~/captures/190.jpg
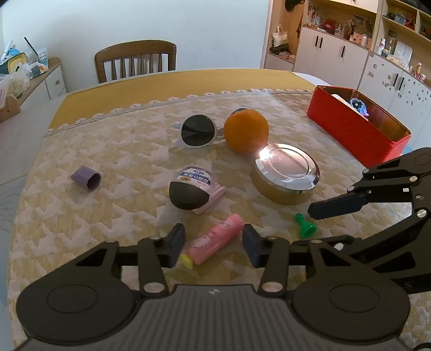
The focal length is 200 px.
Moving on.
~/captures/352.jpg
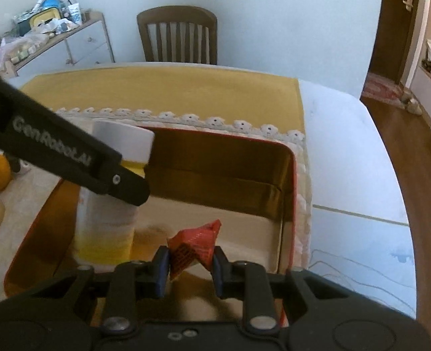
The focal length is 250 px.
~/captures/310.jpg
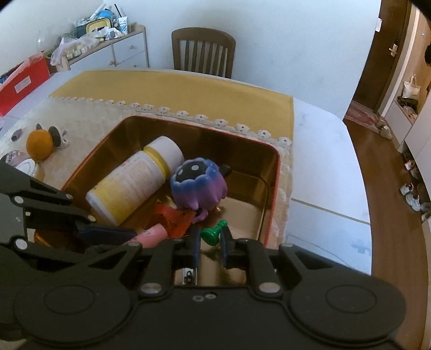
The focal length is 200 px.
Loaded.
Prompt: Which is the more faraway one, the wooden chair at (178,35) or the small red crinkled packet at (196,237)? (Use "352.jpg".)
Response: The wooden chair.

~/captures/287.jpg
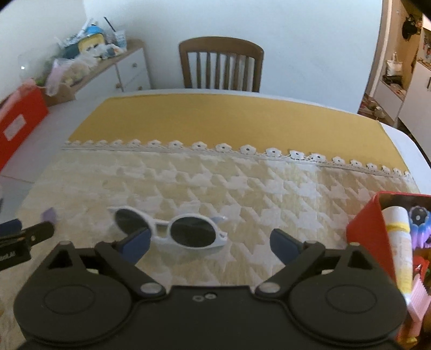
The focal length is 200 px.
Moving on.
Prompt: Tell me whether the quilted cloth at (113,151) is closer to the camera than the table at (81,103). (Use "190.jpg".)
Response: Yes.

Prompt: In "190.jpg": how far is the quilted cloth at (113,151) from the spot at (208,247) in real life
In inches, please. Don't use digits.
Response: Seven inches.

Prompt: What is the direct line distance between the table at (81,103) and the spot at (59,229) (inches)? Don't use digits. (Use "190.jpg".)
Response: Twelve inches.

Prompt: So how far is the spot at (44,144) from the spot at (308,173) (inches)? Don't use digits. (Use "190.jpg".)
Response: Fifteen inches.

